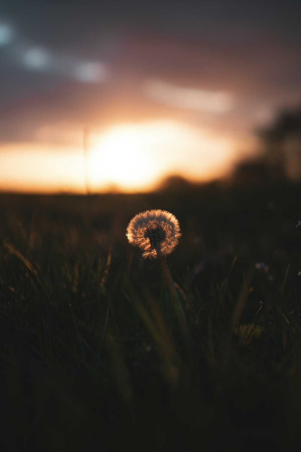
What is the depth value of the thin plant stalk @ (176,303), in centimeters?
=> 29.7 centimetres
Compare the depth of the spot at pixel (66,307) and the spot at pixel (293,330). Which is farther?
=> the spot at pixel (66,307)
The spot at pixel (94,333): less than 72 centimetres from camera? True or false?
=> true
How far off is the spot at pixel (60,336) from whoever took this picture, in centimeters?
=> 35.5 centimetres
